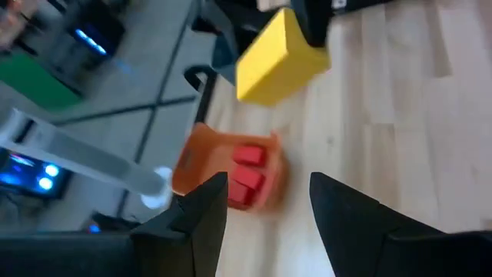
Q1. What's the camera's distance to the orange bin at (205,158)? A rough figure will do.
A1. 53 cm

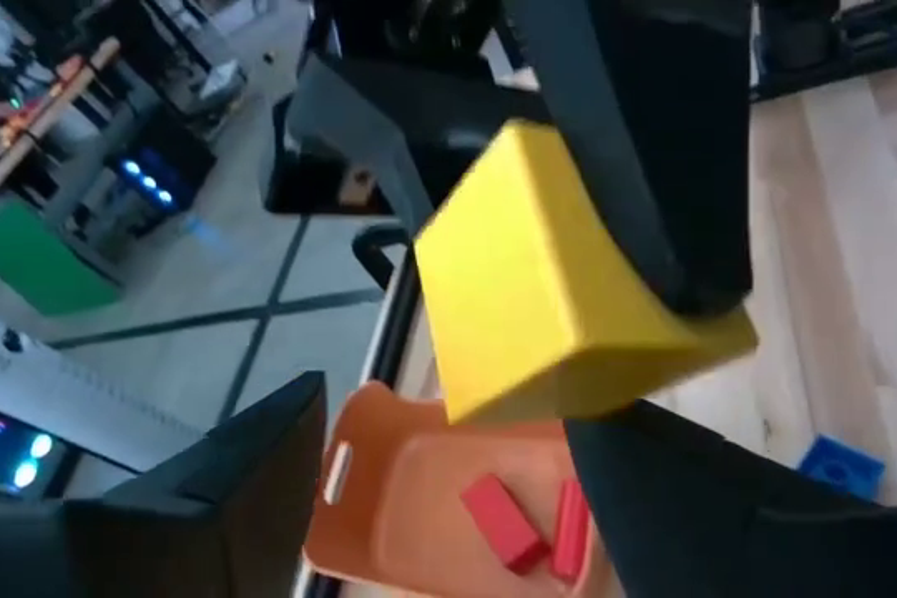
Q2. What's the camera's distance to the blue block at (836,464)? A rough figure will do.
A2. 30 cm

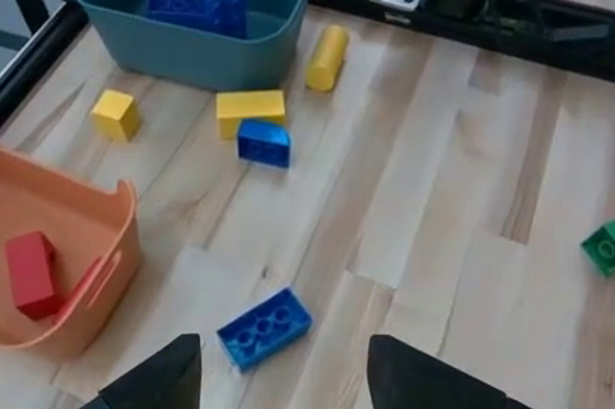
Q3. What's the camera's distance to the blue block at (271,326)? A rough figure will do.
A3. 36 cm

